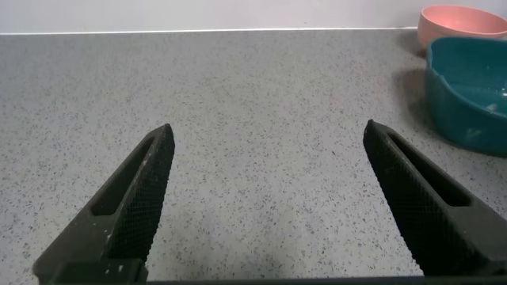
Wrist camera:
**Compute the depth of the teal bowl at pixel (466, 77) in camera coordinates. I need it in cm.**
It's 41.1 cm away.

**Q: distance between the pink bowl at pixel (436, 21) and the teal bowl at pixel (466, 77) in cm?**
Best guess: 18.5 cm.

